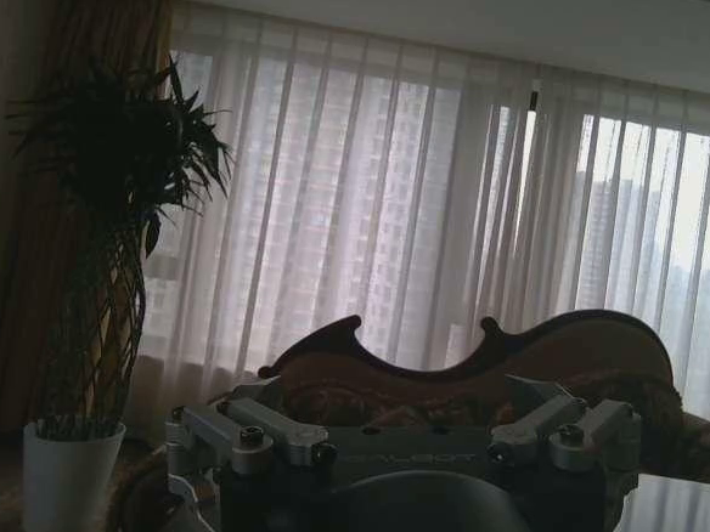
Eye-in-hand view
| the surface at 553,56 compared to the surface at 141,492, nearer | The surface at 141,492 |
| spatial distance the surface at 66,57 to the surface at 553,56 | 2.38m |
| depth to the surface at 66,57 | 2.38m |
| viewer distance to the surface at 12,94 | 2.22m |
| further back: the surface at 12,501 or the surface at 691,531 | The surface at 12,501 |
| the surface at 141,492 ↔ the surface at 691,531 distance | 0.95m |
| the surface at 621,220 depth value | 2.59m |
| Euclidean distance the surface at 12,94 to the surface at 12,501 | 1.74m |
